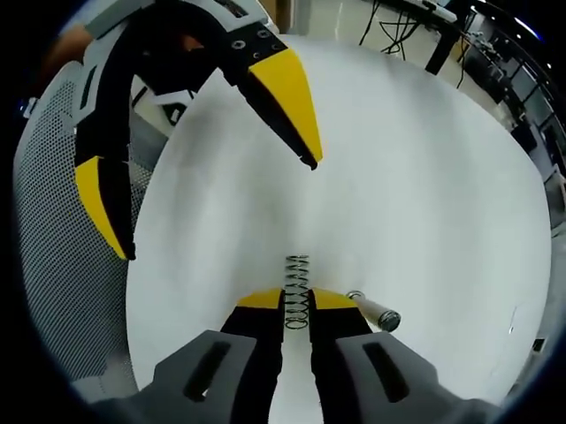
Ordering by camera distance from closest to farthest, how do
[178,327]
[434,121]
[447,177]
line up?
[178,327]
[447,177]
[434,121]

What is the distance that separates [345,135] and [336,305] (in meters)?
0.144

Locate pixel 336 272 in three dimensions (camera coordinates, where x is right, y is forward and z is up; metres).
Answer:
(0.033, 0.128, -0.046)

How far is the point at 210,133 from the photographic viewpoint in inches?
6.46

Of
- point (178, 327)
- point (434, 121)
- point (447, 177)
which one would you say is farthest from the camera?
point (434, 121)

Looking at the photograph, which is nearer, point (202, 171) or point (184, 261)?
point (184, 261)

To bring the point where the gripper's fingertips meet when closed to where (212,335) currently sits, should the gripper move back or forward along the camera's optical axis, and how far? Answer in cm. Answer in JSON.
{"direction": "back", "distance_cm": 6.9}

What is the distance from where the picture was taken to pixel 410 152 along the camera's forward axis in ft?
0.523

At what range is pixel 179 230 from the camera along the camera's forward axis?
13.7 centimetres

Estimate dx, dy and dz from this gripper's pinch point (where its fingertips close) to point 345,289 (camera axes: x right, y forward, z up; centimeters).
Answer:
(3.6, -0.1, 0.3)

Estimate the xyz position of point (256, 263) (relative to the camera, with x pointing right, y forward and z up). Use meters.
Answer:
(-0.024, 0.130, -0.039)

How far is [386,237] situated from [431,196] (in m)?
0.070

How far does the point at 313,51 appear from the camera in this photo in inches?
8.43

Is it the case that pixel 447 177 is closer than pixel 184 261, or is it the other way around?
pixel 184 261

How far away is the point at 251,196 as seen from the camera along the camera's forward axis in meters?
0.145

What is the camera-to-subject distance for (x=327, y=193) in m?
0.145

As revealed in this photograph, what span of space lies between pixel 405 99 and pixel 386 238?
0.195 meters

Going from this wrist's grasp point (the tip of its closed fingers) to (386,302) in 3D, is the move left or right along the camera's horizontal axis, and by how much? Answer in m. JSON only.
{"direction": "right", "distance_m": 0.071}

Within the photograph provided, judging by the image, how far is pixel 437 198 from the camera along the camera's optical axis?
0.145 meters

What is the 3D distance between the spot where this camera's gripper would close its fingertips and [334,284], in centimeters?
2.9

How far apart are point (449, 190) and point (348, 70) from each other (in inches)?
7.94

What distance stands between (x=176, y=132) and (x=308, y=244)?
17.9cm

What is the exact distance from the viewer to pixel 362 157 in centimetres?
15.5

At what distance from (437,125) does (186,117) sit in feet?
1.037

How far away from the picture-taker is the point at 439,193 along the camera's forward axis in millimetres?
147

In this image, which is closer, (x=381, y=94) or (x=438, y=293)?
(x=438, y=293)

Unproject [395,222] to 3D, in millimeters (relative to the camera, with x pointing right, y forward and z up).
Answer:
(87, 139, -11)
